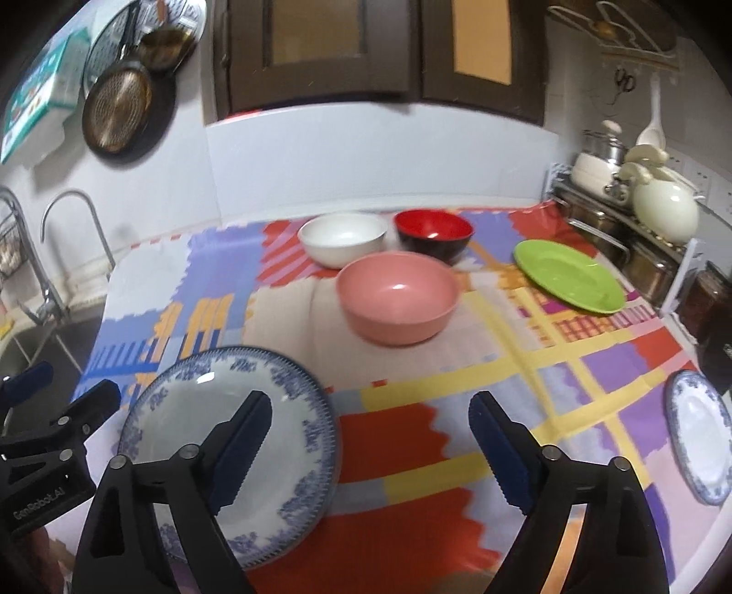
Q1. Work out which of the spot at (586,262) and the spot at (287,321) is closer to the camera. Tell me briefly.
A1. the spot at (287,321)

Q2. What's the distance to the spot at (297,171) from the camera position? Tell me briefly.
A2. Looks like 44.4 cm.

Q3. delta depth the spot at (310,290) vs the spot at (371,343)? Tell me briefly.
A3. Roughly 7.0 cm farther from the camera.

